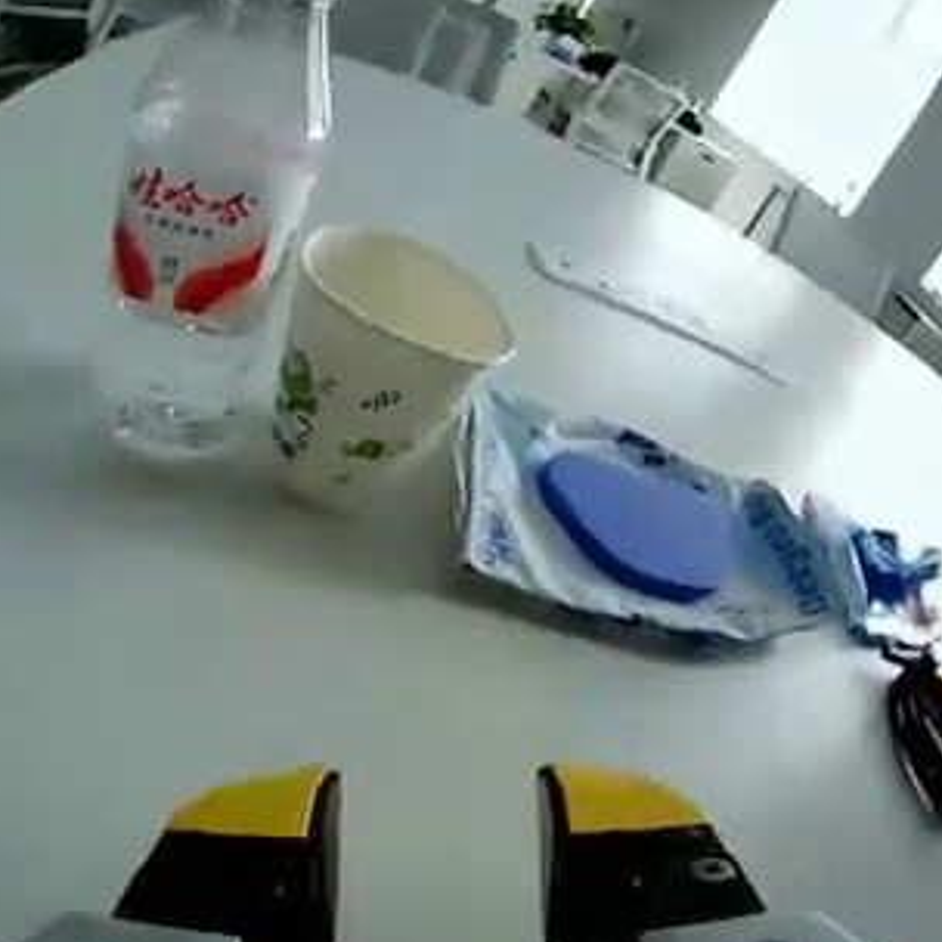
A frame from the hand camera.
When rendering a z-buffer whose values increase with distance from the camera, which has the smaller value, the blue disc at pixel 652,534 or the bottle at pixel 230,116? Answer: The bottle
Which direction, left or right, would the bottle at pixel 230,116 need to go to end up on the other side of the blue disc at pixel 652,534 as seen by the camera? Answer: Right
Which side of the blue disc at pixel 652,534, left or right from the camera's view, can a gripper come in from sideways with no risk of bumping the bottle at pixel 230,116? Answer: Right
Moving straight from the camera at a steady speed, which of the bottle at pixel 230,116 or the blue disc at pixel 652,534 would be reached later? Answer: The blue disc
